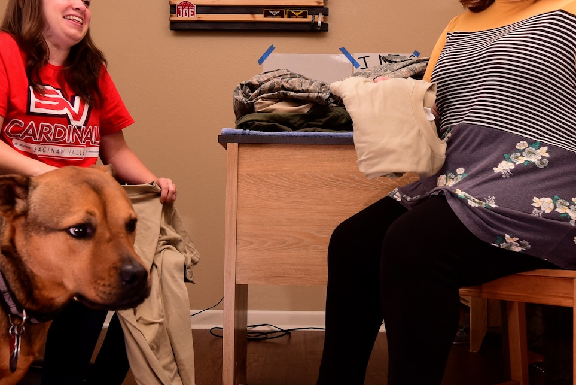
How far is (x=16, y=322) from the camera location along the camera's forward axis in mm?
1119

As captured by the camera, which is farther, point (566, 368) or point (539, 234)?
point (566, 368)

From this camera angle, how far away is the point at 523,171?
4.26ft

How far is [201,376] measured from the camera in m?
2.57

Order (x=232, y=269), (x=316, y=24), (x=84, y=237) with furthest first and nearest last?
(x=316, y=24)
(x=232, y=269)
(x=84, y=237)

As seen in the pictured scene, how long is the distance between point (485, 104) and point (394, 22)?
2521 millimetres

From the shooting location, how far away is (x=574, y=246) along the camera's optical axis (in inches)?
50.1

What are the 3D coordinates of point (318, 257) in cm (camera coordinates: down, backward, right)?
(19, -193, 9)

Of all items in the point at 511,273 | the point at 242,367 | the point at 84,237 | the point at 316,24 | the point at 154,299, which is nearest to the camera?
the point at 84,237

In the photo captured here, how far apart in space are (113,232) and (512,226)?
0.72 m

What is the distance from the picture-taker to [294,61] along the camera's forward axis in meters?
2.36

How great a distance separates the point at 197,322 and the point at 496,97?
2.64 m

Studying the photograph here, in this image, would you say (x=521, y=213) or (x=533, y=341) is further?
(x=533, y=341)

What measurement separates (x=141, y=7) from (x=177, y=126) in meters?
0.68

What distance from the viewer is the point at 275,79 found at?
1971 millimetres

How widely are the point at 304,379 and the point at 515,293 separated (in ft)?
4.38

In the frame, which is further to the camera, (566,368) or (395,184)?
(566,368)

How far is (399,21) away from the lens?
379 centimetres

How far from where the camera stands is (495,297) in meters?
1.38

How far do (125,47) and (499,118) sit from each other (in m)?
2.84

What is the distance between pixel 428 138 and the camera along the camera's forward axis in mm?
1422

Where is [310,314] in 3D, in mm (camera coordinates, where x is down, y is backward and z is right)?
(679, -3735, 129)

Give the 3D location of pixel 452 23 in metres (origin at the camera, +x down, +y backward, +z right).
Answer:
(-0.41, -1.67, 0.40)
